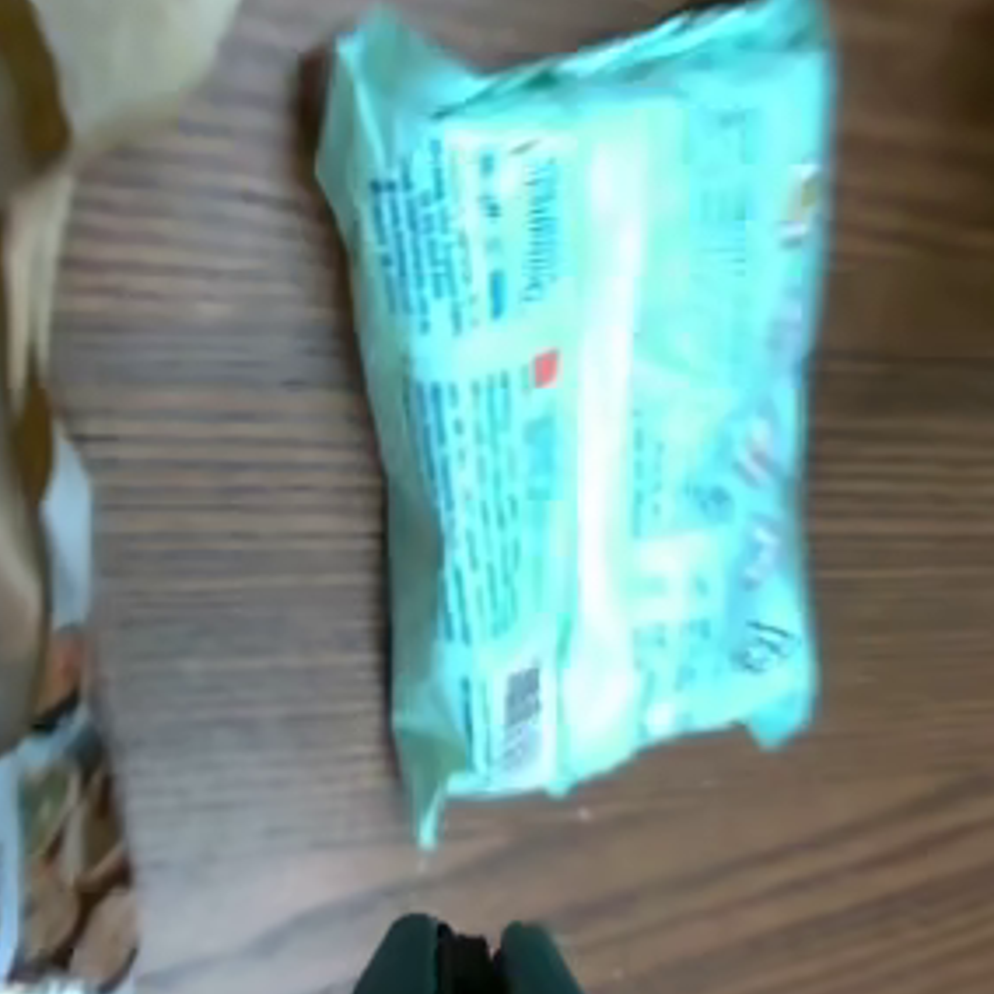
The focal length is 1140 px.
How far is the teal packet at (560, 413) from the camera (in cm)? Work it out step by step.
Actual size ~ 6.6 cm
Opposite edges: (379, 430), (808, 390)
Size in the image = sqrt((808 - 379)**2 + (430 - 390)**2) = 431 px
Depth = focal length * actual size / size in the image = 1140 * 6.6 / 431 = 17.5 cm
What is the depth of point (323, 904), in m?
0.204
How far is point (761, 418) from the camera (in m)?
0.169
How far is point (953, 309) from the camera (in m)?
0.207
